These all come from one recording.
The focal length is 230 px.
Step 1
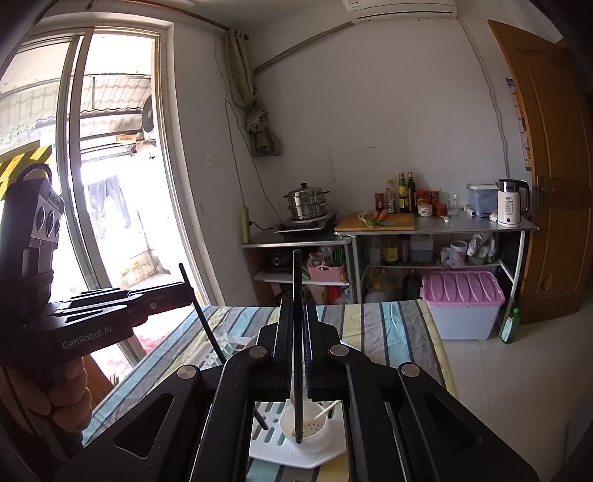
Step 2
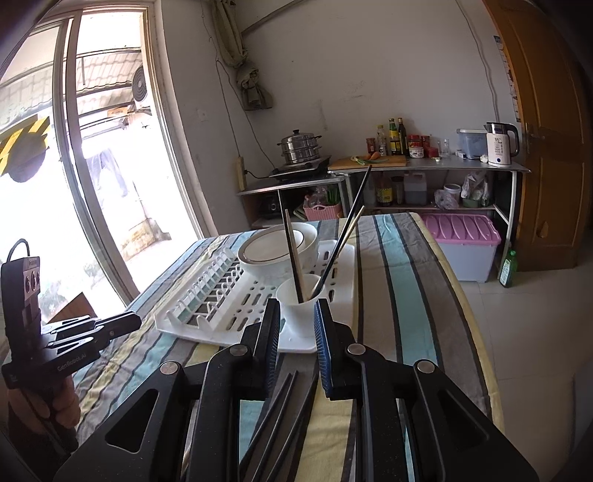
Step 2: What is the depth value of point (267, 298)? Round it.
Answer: about 40 centimetres
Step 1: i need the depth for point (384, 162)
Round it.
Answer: about 137 centimetres
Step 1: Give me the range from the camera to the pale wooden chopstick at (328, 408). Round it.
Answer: about 25 centimetres
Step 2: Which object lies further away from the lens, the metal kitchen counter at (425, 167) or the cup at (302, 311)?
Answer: the metal kitchen counter
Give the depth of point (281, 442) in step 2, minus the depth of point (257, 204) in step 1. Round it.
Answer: -147 centimetres
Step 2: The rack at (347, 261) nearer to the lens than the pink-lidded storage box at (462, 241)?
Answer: yes
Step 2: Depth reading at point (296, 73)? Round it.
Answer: about 133 centimetres
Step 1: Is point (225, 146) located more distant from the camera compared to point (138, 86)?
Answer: no
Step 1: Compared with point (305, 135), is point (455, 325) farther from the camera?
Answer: no
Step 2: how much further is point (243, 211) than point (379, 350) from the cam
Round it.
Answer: about 131 centimetres
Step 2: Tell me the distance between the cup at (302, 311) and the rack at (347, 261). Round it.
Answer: about 18 centimetres
